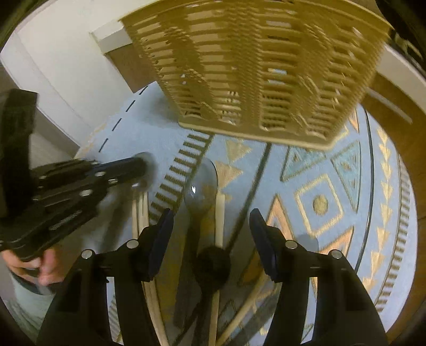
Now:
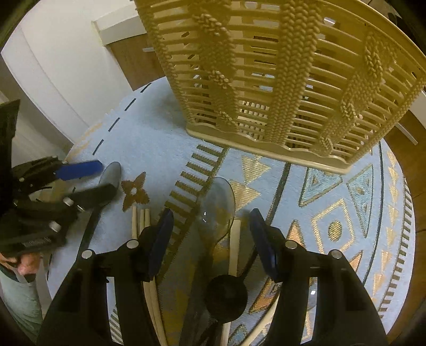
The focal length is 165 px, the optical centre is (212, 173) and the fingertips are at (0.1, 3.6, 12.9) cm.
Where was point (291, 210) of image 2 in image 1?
[273, 185]
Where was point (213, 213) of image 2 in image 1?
[200, 189]
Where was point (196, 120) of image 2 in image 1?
[184, 113]
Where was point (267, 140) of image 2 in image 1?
[244, 123]
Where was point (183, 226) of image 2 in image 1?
[175, 204]
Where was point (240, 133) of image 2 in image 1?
[221, 120]
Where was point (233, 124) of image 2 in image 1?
[213, 111]
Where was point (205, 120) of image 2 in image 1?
[191, 112]
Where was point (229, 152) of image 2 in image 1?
[215, 138]
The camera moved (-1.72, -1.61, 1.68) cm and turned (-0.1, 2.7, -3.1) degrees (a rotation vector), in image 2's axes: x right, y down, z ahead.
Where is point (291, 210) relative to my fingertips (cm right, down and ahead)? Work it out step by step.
Match in image 1: (273, 185)
Lens distortion: too large to triangulate
Depth ≈ 11.3 cm
Right of the camera ≈ 6.0 cm
Down from the camera ≈ 2.8 cm
Offset = (right, down, depth) - fingertips = (6.0, 2.8, 11.3) - (0.1, 3.6, 12.9) = (5.9, -0.8, -1.6) cm
Would the fingertips close on that exact spot? no
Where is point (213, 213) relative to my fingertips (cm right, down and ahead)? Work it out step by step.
Match in image 1: (200, 189)
Lens distortion: small
Without the rotation = (200, 189) rotated by (0.1, -2.7, 3.1) degrees = (191, 188)
Disparity in y = 188 - 213 = -25 px
Pixels from centre = 188 - 173 = 15 px
Depth = (focal length · move down - pixels from centre · move ahead) / disparity = (165 · (-1.61) - 15 · 1.68) / (-25) = (-265.65 - 25.2) / (-25) = -290.85 / (-25) = 11.6 cm
Right of the camera = (x - centre x) · depth / focal length = (213 - 212) · 11.6 / 165 = 0.1 cm
Down from the camera = (y - centre y) · depth / focal length = (213 - 173) · 11.6 / 165 = 2.8 cm
Offset = (right, down, depth) - fingertips = (0.1, 2.8, 11.6) - (0.1, 3.6, 12.9) = (0.0, -0.8, -1.3) cm
Would the fingertips close on that exact spot? maybe
